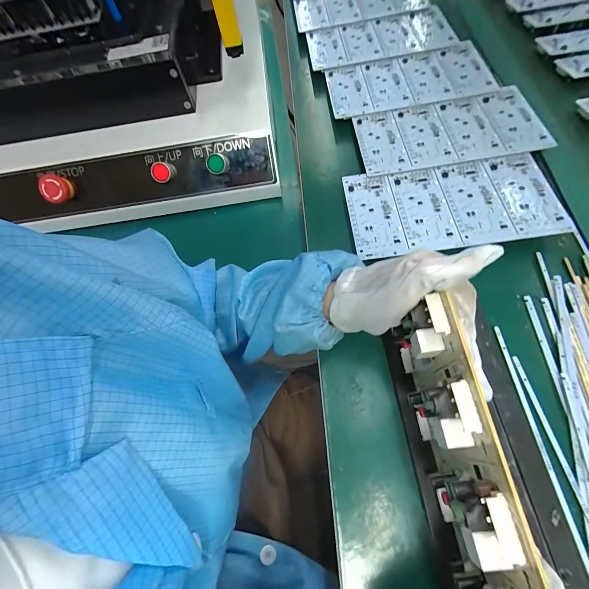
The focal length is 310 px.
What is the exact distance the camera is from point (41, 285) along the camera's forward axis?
0.161 meters

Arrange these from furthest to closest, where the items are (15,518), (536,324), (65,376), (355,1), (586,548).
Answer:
(355,1)
(536,324)
(586,548)
(65,376)
(15,518)

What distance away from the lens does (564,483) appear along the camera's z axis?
9.83 inches

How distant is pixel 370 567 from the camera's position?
245 millimetres

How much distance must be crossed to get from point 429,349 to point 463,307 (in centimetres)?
3.5

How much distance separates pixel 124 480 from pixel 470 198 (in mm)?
409

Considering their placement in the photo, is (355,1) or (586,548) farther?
(355,1)

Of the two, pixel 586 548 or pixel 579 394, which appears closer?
pixel 586 548

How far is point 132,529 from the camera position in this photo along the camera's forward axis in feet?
0.561

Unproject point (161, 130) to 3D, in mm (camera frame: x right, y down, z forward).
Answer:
(-199, -245, 459)

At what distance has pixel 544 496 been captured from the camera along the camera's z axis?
23.8 centimetres

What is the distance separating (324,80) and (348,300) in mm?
443

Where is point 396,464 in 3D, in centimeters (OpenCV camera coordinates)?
(8.8, 14.7, 26.6)

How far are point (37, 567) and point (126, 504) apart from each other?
43 mm

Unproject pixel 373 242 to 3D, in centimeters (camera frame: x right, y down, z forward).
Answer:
(8.9, -5.9, 34.4)

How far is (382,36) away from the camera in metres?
0.509

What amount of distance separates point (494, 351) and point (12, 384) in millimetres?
353

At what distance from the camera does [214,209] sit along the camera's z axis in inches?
19.31

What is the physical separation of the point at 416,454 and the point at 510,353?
135mm

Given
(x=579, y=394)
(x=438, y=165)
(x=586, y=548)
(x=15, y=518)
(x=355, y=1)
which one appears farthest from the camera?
(x=355, y=1)

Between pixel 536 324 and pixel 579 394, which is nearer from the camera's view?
pixel 579 394

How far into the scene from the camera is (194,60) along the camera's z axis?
1.517 ft

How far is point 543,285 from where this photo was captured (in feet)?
1.032
